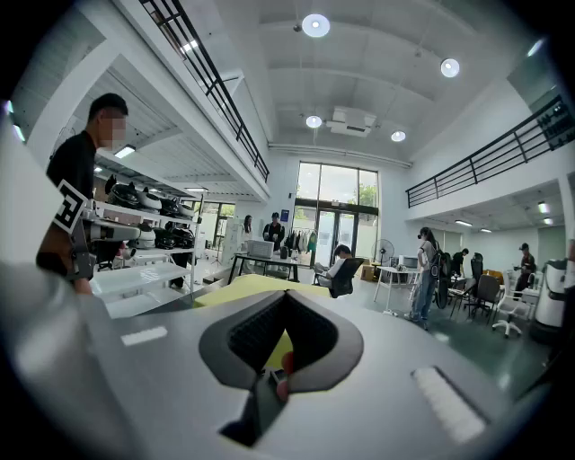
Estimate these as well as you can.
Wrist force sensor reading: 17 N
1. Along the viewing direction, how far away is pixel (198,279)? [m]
about 2.87 m
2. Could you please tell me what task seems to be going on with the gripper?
The gripper seems to be holding or reaching for a small red object over a table.
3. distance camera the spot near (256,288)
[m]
about 0.89 m
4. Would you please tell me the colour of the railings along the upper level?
Black.
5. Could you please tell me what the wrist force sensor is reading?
17 N.
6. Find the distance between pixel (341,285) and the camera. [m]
about 1.73 m
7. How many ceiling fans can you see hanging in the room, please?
There are no ceiling fans in view.
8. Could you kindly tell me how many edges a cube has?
A cube has twelve edges.
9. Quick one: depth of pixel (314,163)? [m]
about 5.33 m
